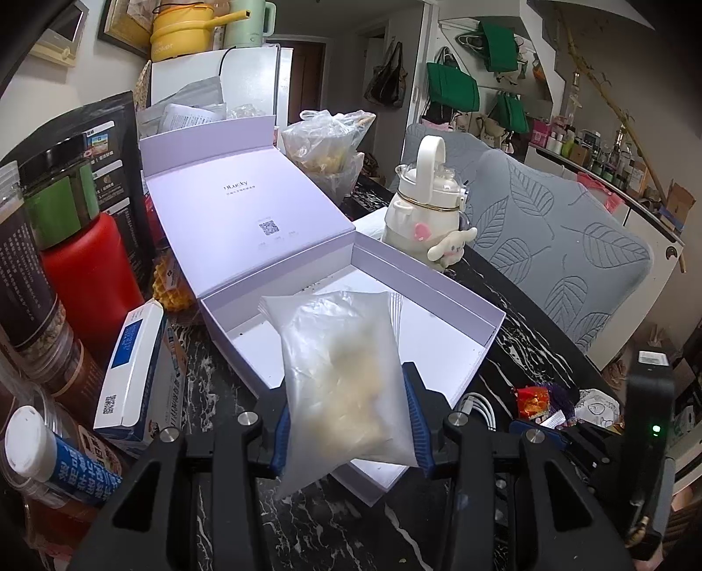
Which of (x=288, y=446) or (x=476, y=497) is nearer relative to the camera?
(x=476, y=497)

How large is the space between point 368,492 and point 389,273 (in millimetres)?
260

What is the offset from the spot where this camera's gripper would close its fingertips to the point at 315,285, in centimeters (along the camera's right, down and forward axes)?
(-4.3, -4.9, 20.8)

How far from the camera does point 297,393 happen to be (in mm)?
86

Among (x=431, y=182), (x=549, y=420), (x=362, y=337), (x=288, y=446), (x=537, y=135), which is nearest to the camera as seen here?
(x=288, y=446)

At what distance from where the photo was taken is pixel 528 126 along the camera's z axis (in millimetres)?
1710

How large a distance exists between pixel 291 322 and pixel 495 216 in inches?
21.96

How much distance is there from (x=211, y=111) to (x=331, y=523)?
62.7 centimetres

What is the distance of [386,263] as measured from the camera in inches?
13.42

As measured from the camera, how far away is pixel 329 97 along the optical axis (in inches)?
112.71

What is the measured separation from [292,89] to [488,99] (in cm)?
254.8

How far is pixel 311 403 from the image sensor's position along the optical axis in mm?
87

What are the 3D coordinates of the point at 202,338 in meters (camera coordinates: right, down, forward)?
(-0.161, 0.045, 0.260)

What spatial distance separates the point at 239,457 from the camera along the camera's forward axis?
0.060 m

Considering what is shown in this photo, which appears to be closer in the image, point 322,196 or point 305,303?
point 305,303

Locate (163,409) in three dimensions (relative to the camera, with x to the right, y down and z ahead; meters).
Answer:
(-0.143, 0.086, 0.158)

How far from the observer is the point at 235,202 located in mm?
295

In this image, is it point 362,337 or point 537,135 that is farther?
point 537,135

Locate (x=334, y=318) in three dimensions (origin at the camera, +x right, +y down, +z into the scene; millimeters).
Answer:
(-6, 9, 108)

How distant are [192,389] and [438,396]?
0.733 feet

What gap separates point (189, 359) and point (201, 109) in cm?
43.7

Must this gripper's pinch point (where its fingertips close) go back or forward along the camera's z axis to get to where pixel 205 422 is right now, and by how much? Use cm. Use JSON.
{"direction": "forward", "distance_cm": 6.0}

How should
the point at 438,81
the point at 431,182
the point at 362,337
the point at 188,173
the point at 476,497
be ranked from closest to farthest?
the point at 476,497, the point at 362,337, the point at 431,182, the point at 188,173, the point at 438,81

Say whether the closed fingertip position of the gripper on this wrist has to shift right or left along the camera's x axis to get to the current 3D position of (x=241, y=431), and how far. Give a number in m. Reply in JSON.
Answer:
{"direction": "left", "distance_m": 0.033}

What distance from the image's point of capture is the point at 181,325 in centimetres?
26.0

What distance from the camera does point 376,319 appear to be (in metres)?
0.115

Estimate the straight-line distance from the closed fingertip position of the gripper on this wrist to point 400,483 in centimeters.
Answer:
12.6
